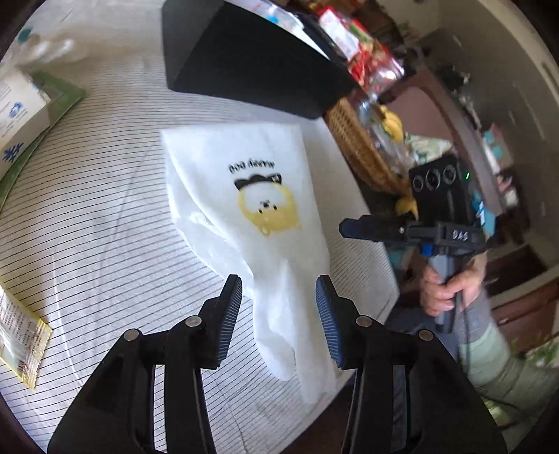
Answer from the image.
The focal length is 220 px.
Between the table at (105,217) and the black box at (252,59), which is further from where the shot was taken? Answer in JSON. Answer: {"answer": "black box"}
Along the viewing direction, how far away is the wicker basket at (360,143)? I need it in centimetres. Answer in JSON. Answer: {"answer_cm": 34.5}
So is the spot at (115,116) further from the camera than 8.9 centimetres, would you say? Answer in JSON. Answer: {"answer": true}
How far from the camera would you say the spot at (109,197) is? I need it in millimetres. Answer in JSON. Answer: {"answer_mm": 122}
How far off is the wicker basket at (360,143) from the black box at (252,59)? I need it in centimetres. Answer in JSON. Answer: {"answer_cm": 24.5}
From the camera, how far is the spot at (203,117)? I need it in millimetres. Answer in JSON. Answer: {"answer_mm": 203}
